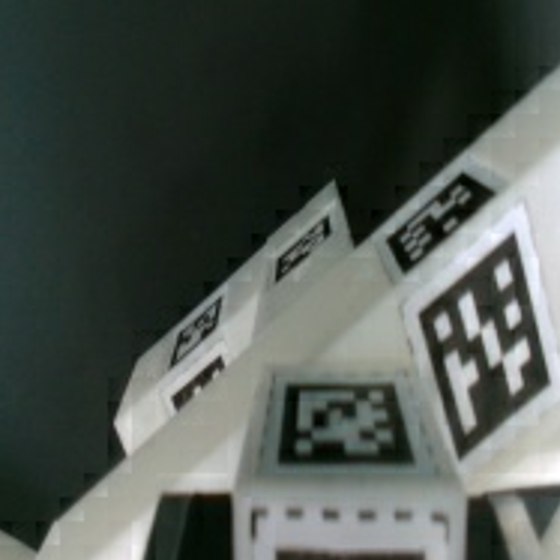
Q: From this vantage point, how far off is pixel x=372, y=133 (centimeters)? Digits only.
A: 19
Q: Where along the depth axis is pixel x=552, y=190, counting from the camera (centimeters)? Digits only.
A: 9
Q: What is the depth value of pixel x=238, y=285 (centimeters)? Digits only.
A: 19
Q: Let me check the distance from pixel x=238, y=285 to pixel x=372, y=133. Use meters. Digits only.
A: 0.06
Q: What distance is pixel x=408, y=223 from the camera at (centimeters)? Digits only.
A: 11
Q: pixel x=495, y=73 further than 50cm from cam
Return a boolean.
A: false
